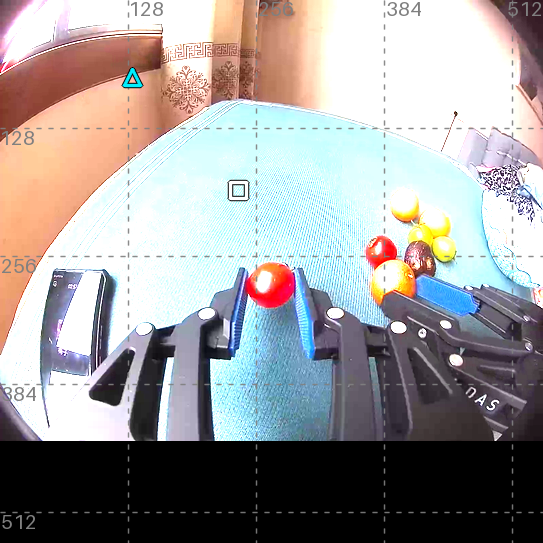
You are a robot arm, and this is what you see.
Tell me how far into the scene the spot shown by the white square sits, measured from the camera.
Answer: Roughly 0.219 m.
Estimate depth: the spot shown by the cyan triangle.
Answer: Roughly 0.345 m.
